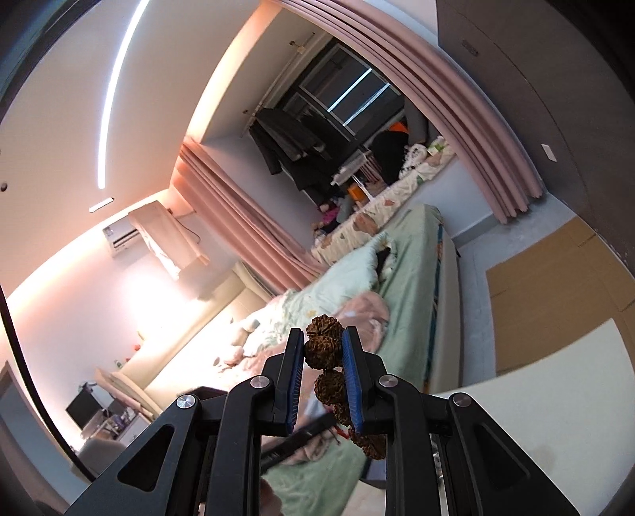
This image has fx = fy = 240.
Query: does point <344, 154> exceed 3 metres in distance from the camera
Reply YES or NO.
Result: NO
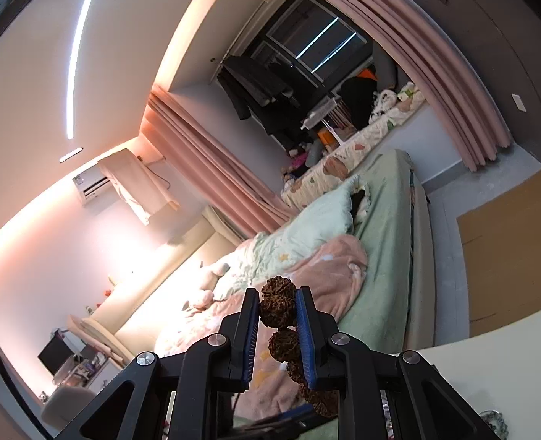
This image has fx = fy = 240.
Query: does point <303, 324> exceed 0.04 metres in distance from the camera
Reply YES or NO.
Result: YES
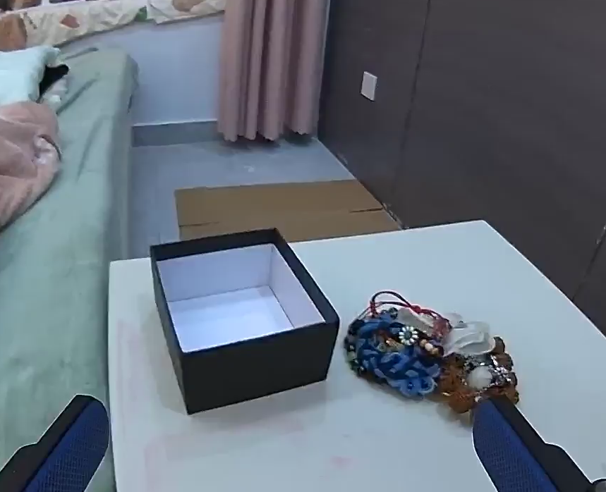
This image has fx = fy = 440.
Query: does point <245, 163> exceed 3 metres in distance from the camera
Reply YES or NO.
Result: NO
